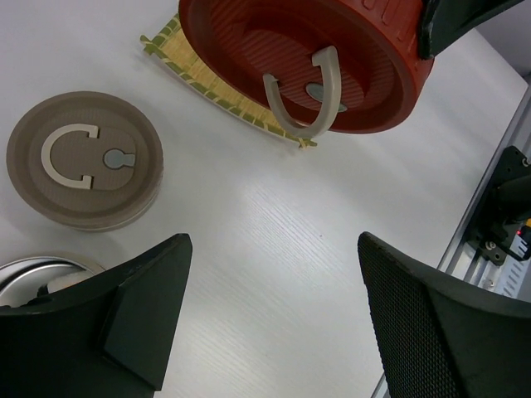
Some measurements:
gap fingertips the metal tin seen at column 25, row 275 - 9.7 in
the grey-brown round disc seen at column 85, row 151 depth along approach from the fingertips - 4.6 in
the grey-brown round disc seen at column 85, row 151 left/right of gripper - left
